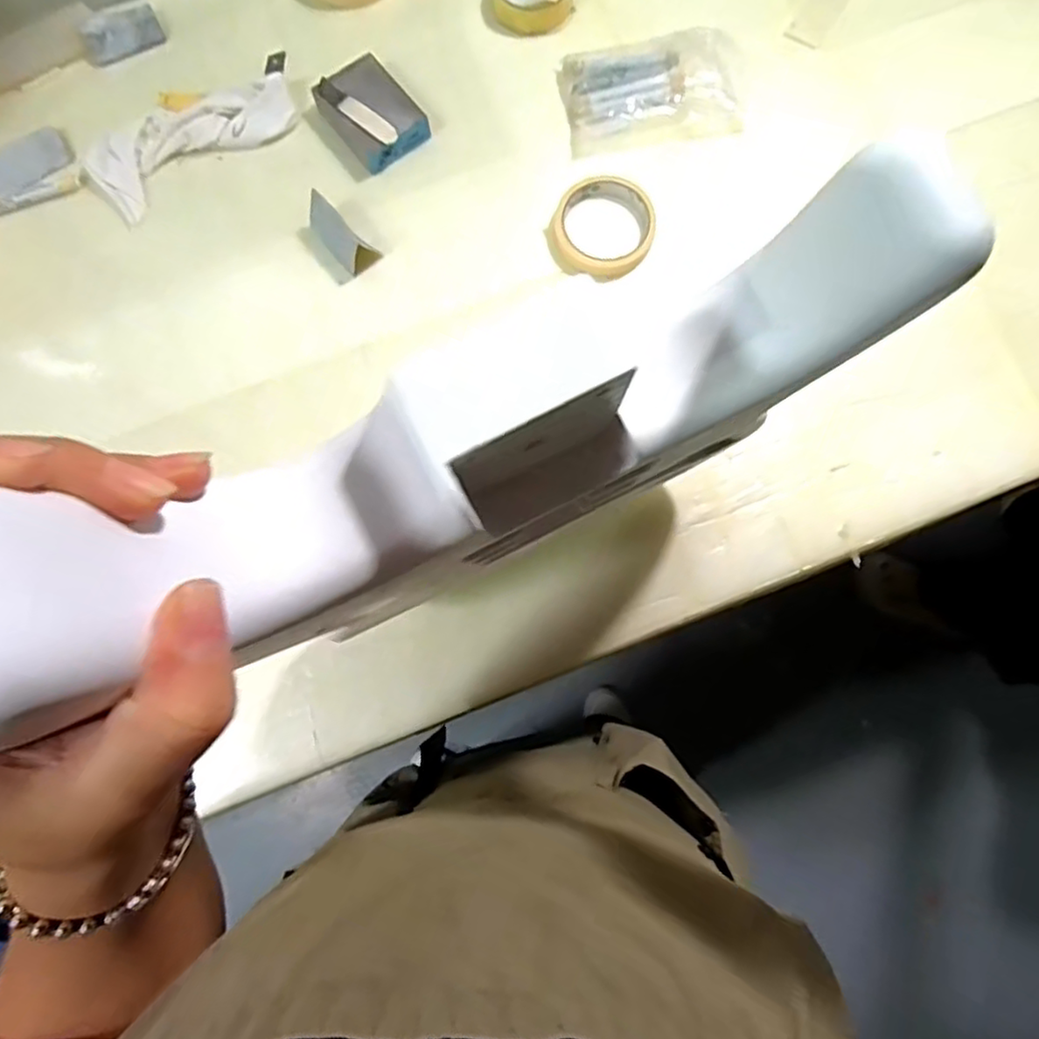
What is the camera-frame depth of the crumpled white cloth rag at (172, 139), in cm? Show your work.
Opposite edges: (97, 192), (285, 77)
Physical size parallel to the image plane ≈ 20.5 cm
Size in pixels = √((285 − 97)² + (192 − 77)²) = 220 px
Focal length ≈ 670 px
Depth = focal length × physical size ÷ size in pixels = 670 × 20.5 ÷ 220 = 62.4 cm
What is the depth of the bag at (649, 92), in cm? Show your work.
Opposite edges: (559, 95), (734, 68)
Physical size parallel to the image plane ≈ 16.6 cm
Size in pixels = √((734 − 559)² + (95 − 68)²) = 177 px
Depth = focal length × physical size ÷ size in pixels = 670 × 16.6 ÷ 177 = 62.8 cm
